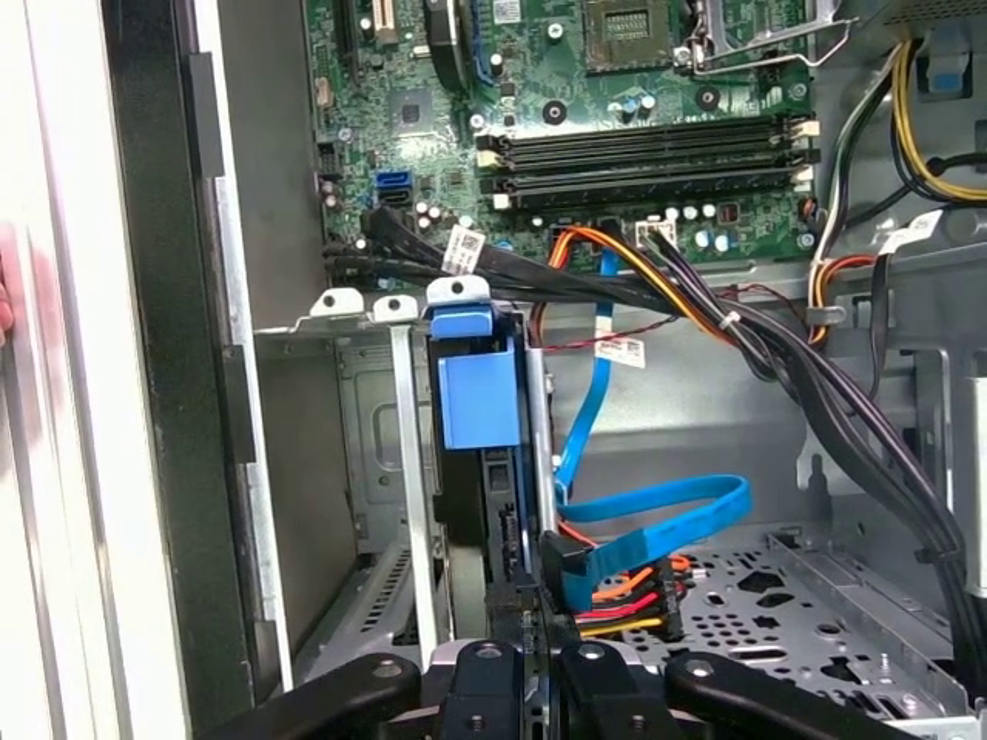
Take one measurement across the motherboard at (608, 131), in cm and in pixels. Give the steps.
Actual size ≈ 24.1 cm
Opposite edges: (315, 131), (816, 131)
Size in pixels = 816 − 315 = 501 px
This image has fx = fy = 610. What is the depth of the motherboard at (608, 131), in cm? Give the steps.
Distance = focal length × actual size / size in pixels = 610 × 24.1 / 501 = 29.3 cm
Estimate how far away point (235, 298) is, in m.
0.162
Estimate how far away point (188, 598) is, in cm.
16.2
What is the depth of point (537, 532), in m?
0.184
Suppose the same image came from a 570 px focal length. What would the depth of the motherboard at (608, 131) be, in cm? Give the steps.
Distance = focal length × actual size / size in pixels = 570 × 24.1 / 501 = 27.4 cm
